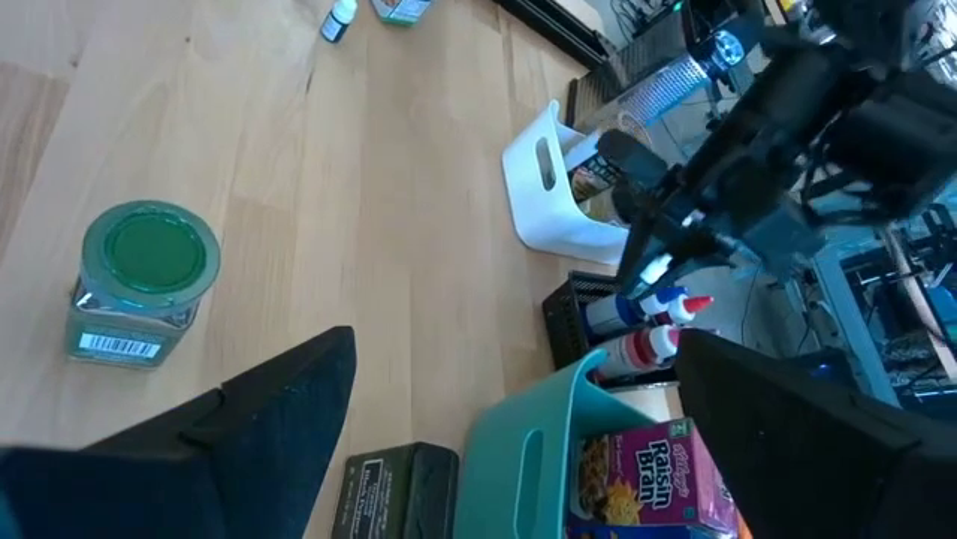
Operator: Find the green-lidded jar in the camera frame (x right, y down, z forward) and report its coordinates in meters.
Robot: (-0.123, -0.007, 0.182)
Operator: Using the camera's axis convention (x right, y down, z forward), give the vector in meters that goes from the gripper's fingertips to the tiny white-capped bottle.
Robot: (-0.132, -0.227, 0.312)
